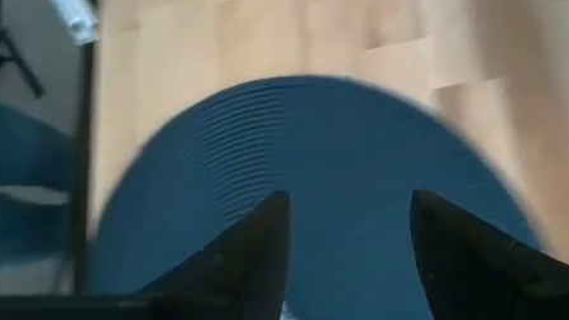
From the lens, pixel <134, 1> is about 0.413 m away.
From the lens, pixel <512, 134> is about 0.258 m away.
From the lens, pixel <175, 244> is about 0.349 m away.
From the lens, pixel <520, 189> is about 0.252 m away.
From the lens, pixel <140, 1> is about 0.409 m away.
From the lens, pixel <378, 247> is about 0.282 m away.
